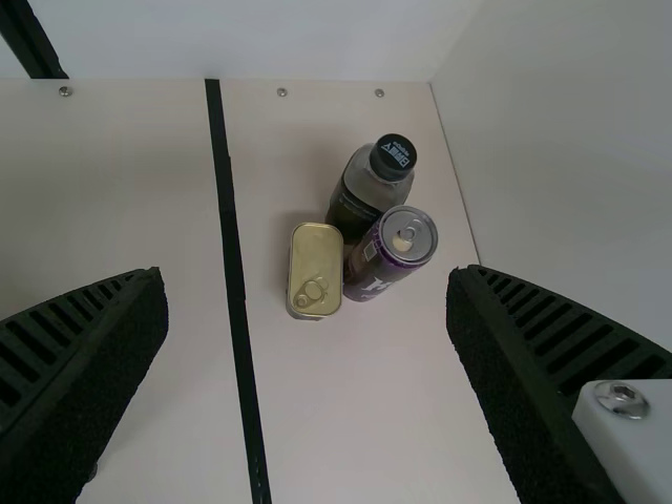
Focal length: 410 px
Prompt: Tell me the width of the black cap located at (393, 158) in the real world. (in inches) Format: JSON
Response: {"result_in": 1.5}

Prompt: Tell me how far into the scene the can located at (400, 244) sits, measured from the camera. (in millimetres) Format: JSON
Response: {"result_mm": 352}

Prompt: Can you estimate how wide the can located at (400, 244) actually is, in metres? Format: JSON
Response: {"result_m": 0.052}

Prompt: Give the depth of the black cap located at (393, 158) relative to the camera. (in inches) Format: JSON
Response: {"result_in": 14.2}

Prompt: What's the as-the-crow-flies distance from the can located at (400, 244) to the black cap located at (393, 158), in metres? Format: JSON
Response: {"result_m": 0.076}

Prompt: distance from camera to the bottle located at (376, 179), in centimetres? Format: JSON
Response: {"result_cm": 37.7}

